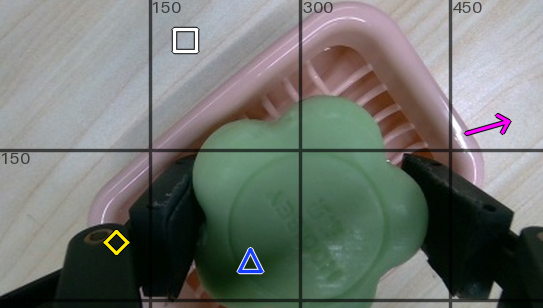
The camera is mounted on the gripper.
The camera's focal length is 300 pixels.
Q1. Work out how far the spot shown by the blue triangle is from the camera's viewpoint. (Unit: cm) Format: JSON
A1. {"answer_cm": 7.3}

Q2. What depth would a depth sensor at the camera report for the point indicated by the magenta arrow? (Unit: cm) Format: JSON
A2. {"answer_cm": 12.9}

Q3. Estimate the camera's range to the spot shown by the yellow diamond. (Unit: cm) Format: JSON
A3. {"answer_cm": 6.4}

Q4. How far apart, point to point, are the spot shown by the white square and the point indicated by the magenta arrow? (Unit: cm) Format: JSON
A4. {"answer_cm": 14.4}

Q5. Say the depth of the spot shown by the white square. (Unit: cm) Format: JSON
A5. {"answer_cm": 12.0}

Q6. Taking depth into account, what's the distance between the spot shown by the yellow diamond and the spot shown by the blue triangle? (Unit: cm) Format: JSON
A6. {"answer_cm": 3.0}

